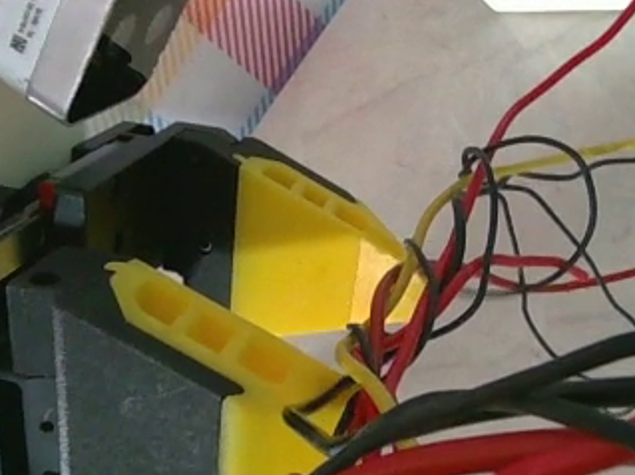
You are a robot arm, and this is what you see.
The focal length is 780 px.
Out of the surface at (351, 159) and the surface at (106, 245), which is closer in? Reply in plain English. Between the surface at (351, 159) and the surface at (106, 245), the one that comes first in depth is the surface at (106, 245).
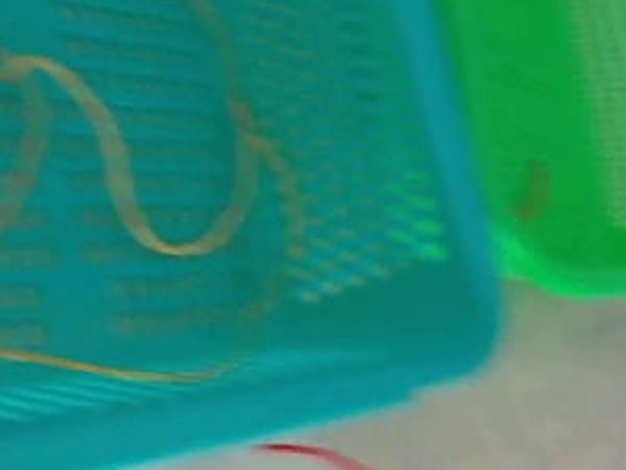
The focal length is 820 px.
Out of the surface at (299, 82) and the surface at (257, 404), which is closer in? Reply in plain English. Between the surface at (299, 82) and the surface at (257, 404), the one that comes first in depth is the surface at (257, 404).
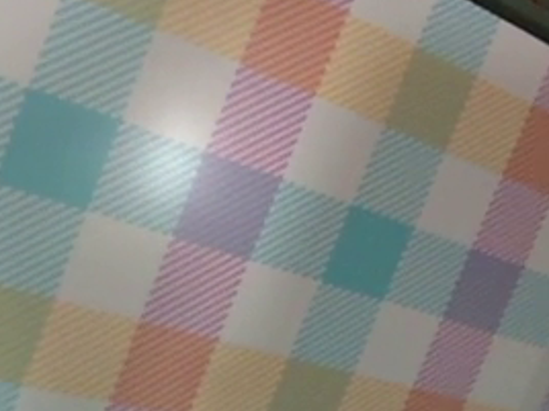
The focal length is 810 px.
Out of the surface at (300, 342) and the surface at (148, 121), which is closer in? Reply in plain English. Between the surface at (300, 342) and the surface at (148, 121), the one that comes first in depth is the surface at (148, 121).
